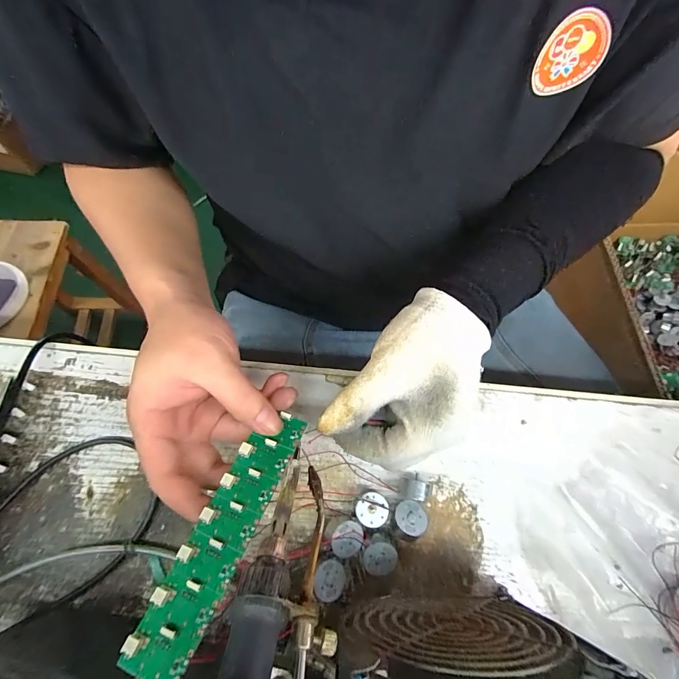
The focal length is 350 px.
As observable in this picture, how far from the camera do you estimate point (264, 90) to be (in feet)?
0.730

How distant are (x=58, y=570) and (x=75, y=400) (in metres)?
0.118

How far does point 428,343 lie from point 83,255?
0.847 meters

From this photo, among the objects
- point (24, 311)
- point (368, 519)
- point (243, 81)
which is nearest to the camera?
point (243, 81)

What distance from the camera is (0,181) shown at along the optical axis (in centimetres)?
111.3

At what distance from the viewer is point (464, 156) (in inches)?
9.75

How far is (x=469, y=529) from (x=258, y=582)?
0.178 metres

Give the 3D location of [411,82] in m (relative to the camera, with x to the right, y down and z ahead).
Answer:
(0.043, -0.151, 0.214)

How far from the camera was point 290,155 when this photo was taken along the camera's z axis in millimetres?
257

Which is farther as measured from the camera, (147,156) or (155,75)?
(147,156)

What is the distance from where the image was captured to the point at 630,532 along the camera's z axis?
0.808ft

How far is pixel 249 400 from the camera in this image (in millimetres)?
213

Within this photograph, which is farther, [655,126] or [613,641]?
[655,126]

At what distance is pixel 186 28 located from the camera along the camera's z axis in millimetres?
202

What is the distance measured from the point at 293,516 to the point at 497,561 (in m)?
0.150

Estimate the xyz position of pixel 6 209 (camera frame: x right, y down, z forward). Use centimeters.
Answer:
(-99.4, -38.6, 110.3)

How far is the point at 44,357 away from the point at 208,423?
0.168 metres

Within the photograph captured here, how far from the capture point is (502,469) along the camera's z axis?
0.269 meters

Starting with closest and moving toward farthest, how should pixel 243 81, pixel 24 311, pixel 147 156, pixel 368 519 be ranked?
1. pixel 243 81
2. pixel 368 519
3. pixel 147 156
4. pixel 24 311

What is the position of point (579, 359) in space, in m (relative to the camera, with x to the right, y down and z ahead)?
(0.318, 0.028, 0.461)

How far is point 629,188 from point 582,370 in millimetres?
254

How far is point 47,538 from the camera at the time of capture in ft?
0.823

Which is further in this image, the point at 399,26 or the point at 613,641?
the point at 613,641
